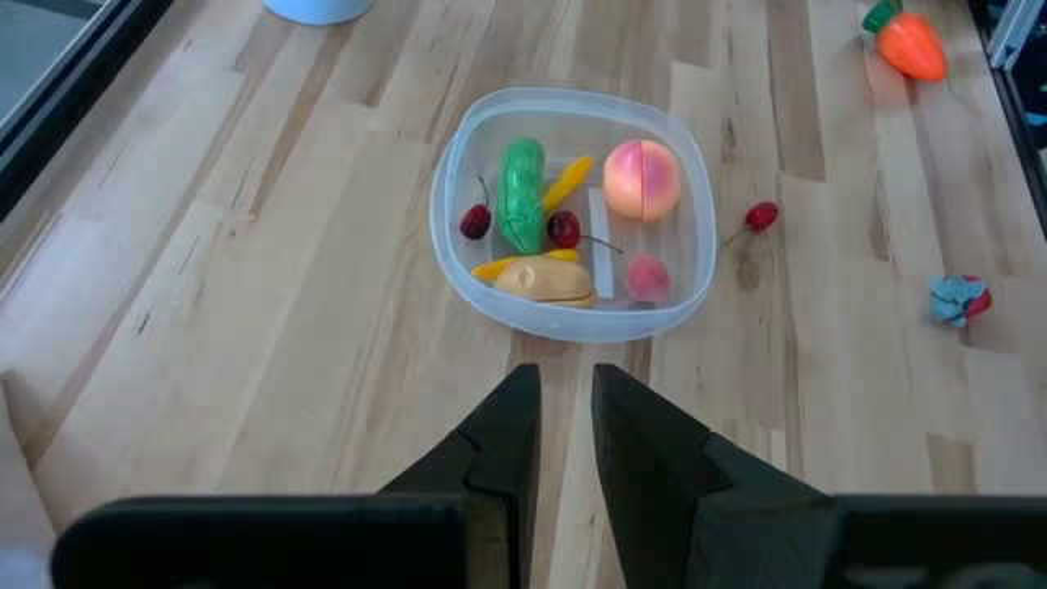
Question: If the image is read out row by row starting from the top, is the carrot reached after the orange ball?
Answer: no

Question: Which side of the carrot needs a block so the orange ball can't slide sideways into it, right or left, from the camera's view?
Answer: left

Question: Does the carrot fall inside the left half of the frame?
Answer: no

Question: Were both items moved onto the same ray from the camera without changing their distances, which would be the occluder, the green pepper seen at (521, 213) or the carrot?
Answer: the green pepper

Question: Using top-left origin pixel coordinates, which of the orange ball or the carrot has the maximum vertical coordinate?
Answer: the orange ball

